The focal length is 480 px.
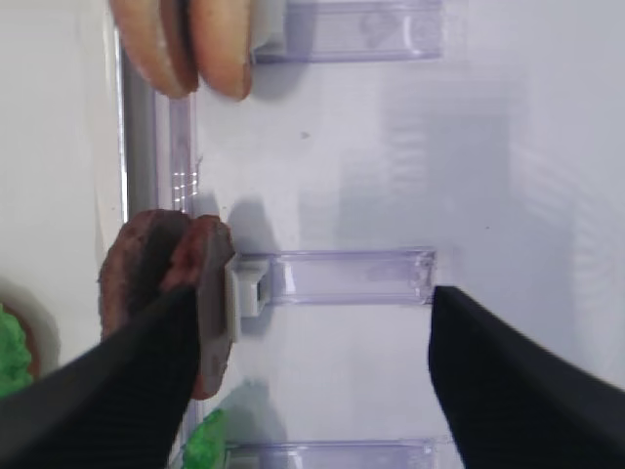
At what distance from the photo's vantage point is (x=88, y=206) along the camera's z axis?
0.301 m

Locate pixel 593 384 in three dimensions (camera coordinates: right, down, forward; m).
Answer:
(0.044, 0.026, 0.075)

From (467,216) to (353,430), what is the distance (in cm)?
15.8

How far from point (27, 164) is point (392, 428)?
0.287 m

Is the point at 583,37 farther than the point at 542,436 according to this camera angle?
Yes

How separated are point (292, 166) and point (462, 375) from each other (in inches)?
8.26

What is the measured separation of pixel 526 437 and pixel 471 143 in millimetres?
239

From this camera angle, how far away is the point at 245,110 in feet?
0.955

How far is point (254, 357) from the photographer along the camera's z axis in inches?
12.28

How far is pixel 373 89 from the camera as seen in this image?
287 millimetres

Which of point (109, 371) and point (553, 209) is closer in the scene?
point (109, 371)

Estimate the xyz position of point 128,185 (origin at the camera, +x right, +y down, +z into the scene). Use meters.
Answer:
(-0.116, -0.021, 0.297)

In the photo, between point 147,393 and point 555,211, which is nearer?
point 147,393

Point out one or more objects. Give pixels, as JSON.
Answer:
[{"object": "patties", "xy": [166, 282]}]

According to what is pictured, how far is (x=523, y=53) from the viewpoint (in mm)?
282

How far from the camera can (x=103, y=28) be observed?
285mm

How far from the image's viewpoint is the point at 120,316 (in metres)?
0.216

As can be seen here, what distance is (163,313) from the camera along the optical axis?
0.332ft
